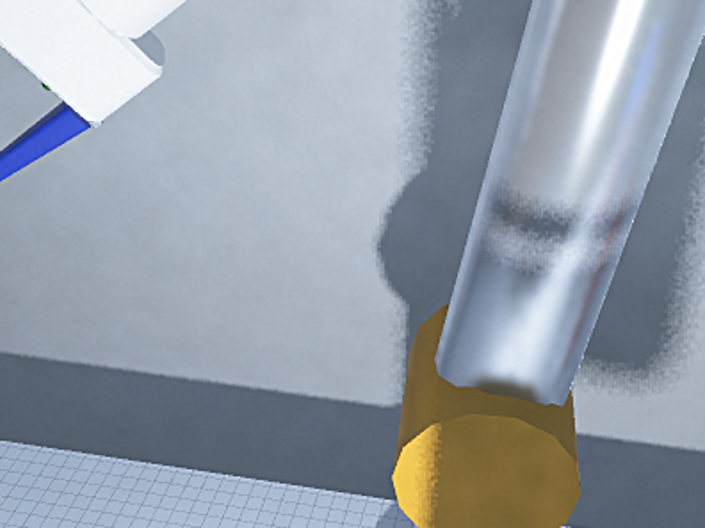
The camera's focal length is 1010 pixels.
what is distance of pixel (228, 328) to the camera
(A) 63 cm
(B) 184 cm
(C) 108 cm
(C)

Determine whether pixel (316, 265) or pixel (116, 56) is closer to the camera.
(A) pixel (116, 56)
(B) pixel (316, 265)
(A)

Using depth, how far is pixel (316, 265) from pixel (116, 56)?
(A) 51 cm
(B) 90 cm
(C) 29 cm
(A)

What's the camera's distance to pixel (442, 354)?
(A) 57 cm
(B) 38 cm
(C) 87 cm
(A)

the depth at pixel (40, 29)?
(A) 51 cm
(B) 32 cm
(A)

